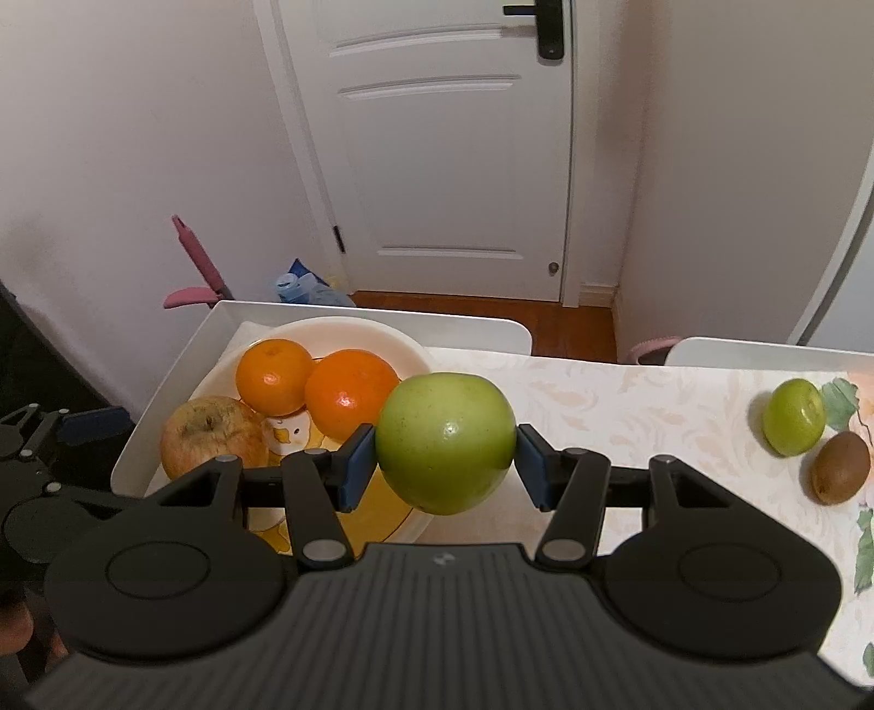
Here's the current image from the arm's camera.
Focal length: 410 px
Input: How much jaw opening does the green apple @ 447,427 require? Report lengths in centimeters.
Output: 4.4cm.
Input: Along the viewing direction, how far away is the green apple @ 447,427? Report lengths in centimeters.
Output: 11.7cm.
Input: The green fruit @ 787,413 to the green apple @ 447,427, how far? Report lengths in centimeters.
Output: 24.2cm.
